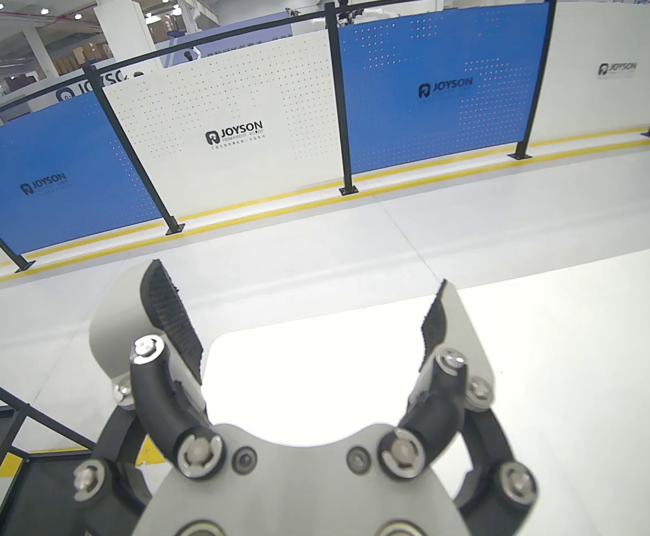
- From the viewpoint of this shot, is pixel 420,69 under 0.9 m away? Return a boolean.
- false
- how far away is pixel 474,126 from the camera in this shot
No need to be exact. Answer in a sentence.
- The camera depth at pixel 474,126 is 2.1 m.
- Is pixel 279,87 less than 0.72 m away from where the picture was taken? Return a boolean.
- false
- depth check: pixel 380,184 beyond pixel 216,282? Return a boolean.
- true
